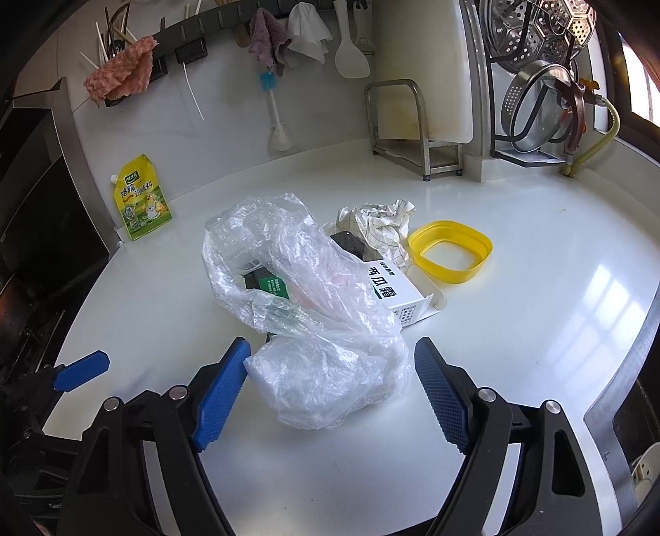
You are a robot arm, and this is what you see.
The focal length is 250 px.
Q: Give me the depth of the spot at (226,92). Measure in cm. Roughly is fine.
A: Looks like 38cm.
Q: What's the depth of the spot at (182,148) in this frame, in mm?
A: Maybe 425mm.
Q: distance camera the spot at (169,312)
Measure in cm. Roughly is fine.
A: 24cm from the camera.
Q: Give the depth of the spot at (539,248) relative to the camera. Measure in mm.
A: Close to 206mm.
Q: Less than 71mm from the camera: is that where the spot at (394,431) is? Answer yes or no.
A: No
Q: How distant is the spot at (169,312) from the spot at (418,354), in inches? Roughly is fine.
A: They're about 10in apart.
